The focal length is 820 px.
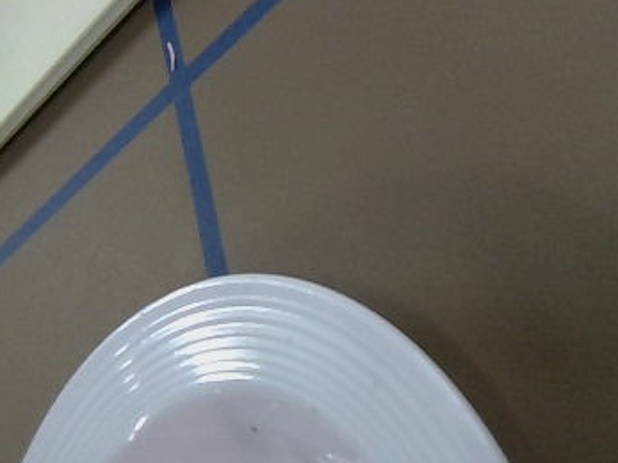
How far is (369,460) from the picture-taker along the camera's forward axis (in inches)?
7.68

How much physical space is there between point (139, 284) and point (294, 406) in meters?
0.129

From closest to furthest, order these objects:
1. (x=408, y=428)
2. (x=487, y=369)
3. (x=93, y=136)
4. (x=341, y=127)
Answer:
1. (x=408, y=428)
2. (x=487, y=369)
3. (x=341, y=127)
4. (x=93, y=136)

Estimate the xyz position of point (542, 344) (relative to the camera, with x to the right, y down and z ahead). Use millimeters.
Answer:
(58, 28, 201)

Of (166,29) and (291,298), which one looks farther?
(166,29)

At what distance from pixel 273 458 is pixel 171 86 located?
168mm

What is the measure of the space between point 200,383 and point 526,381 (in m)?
0.092

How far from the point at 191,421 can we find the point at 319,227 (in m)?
0.070

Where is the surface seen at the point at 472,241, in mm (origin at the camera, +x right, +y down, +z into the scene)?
(45, 3, 222)

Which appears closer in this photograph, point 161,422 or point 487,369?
point 487,369

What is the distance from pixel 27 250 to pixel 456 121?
240 millimetres

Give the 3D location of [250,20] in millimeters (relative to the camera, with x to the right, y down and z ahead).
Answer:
(-22, -81, 314)

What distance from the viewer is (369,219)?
9.86 inches

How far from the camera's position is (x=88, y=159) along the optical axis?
0.375 m

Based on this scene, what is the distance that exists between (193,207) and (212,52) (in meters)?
0.063

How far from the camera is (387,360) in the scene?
0.630 ft

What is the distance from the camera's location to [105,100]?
0.376 m

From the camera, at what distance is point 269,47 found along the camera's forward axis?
0.991 ft

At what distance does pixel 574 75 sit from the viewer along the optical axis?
0.210 meters

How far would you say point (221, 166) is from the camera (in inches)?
12.09

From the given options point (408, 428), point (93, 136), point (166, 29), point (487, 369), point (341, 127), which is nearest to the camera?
point (408, 428)

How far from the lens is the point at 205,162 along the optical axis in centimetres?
31.4

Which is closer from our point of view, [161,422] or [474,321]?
[474,321]
